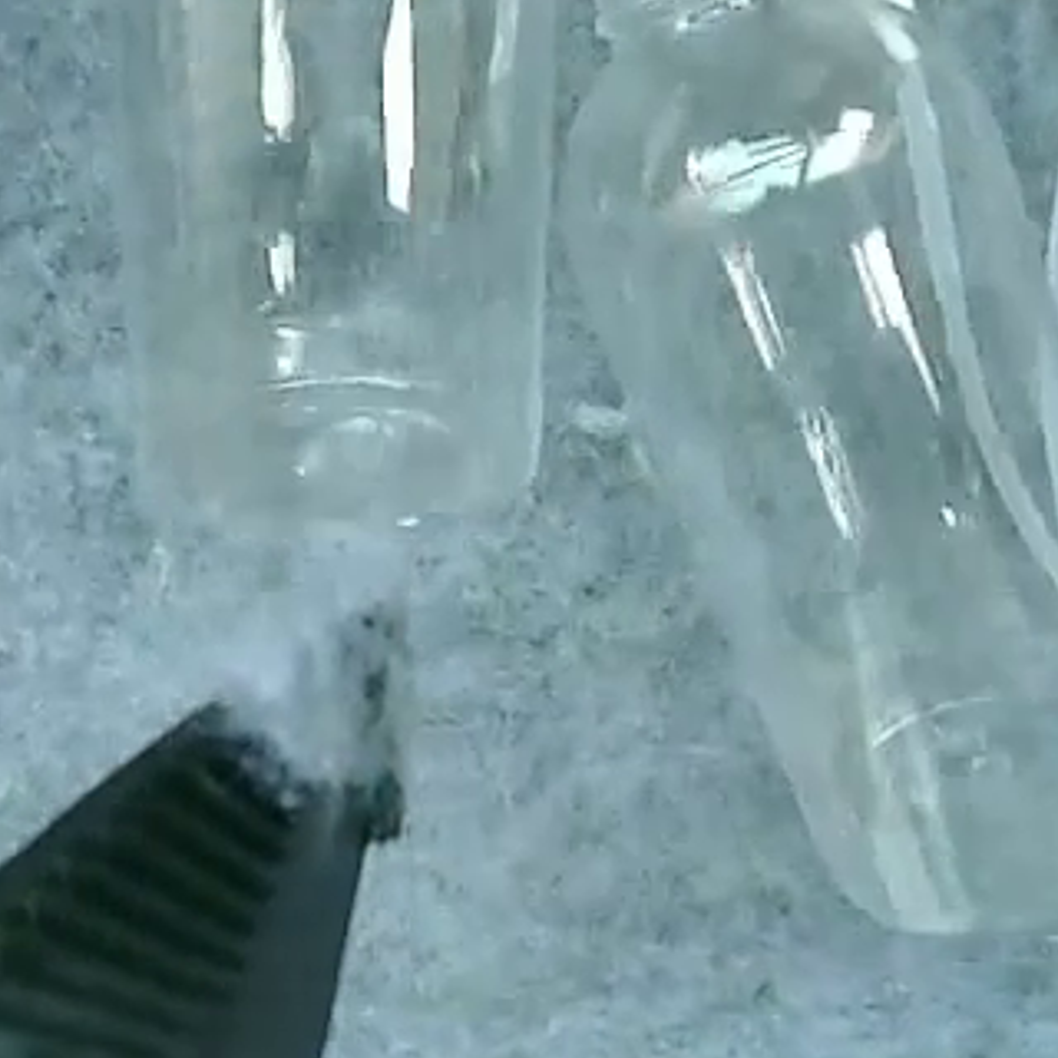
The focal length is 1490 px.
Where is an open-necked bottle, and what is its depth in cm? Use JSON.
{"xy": [861, 438], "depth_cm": 17.3}
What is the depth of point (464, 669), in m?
0.188
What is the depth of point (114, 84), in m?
0.165
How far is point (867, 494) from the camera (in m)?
0.176
